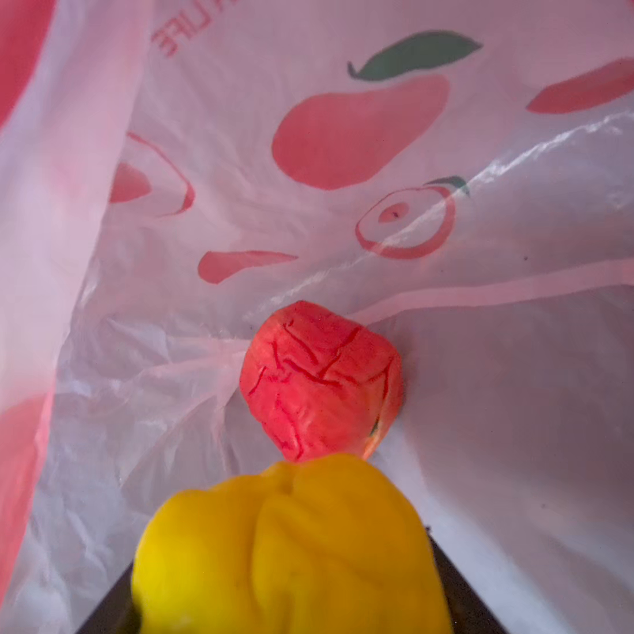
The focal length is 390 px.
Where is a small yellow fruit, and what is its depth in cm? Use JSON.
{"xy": [289, 575], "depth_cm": 7.7}
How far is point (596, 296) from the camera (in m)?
0.145
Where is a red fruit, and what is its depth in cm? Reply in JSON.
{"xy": [321, 389], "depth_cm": 15.3}
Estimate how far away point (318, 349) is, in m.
0.159
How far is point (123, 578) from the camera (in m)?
0.088
